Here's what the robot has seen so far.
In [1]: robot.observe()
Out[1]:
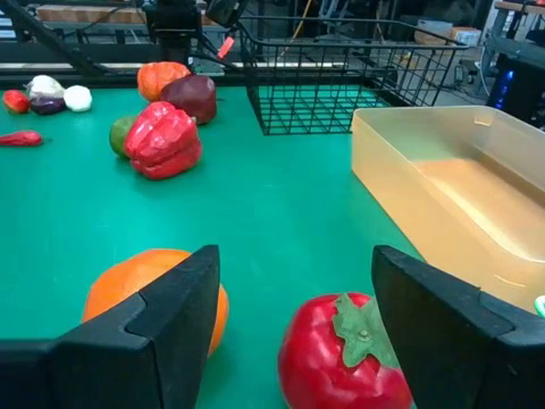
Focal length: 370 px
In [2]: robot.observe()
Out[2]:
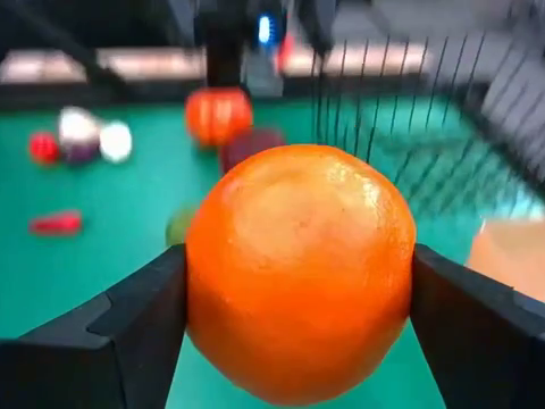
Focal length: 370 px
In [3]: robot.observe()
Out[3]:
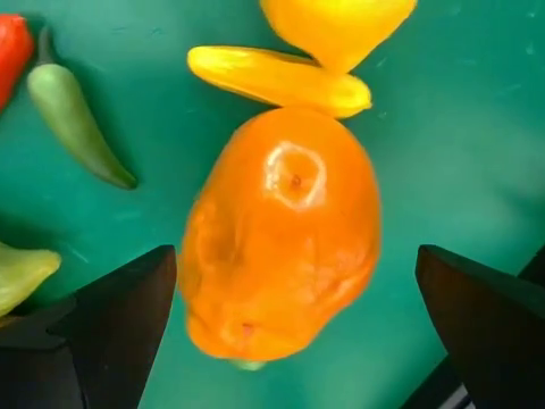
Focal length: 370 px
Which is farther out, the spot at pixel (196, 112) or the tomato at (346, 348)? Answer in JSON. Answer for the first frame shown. {"answer": "spot at pixel (196, 112)"}
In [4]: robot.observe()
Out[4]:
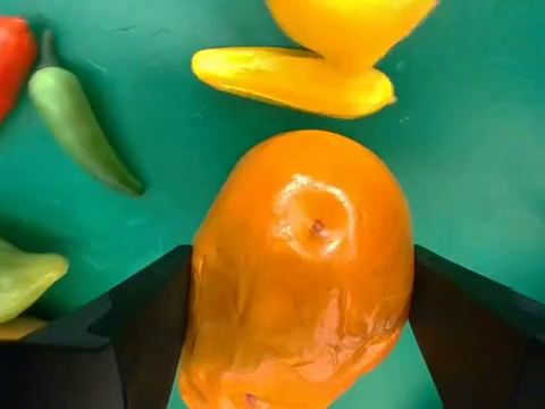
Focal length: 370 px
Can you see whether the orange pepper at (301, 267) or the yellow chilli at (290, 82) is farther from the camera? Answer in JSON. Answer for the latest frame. {"answer": "yellow chilli"}
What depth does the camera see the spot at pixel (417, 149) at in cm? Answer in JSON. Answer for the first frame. {"answer_cm": 44.6}
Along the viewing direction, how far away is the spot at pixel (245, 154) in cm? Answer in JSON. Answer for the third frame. {"answer_cm": 10.7}
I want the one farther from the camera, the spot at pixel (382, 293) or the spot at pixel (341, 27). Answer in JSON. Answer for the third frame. {"answer": "spot at pixel (382, 293)"}
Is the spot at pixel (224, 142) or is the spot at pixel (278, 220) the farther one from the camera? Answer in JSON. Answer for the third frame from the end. {"answer": "spot at pixel (224, 142)"}
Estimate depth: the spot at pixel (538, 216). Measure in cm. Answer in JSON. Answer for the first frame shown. {"answer_cm": 36.4}
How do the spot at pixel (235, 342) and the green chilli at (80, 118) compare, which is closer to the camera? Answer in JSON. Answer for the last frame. {"answer": "spot at pixel (235, 342)"}
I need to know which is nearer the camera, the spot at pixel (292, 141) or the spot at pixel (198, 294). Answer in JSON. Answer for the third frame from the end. {"answer": "spot at pixel (198, 294)"}
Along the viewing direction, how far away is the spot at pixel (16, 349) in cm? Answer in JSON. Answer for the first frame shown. {"answer_cm": 3.5}
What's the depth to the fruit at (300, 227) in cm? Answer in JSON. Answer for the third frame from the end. {"answer_cm": 8.6}
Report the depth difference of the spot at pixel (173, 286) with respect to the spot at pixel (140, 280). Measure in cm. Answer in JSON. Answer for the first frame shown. {"answer_cm": -10.3}
